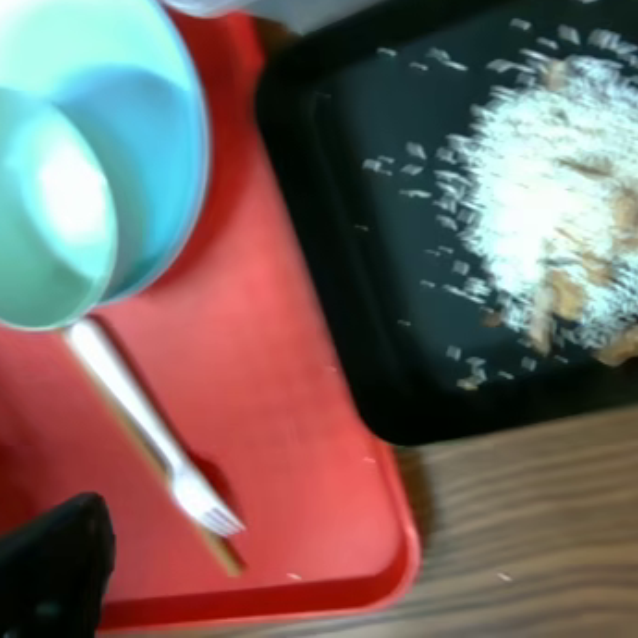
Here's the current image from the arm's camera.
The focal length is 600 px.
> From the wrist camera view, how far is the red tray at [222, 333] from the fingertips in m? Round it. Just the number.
0.26
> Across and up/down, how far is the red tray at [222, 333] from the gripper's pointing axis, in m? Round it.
0.10 to the left, 0.08 down
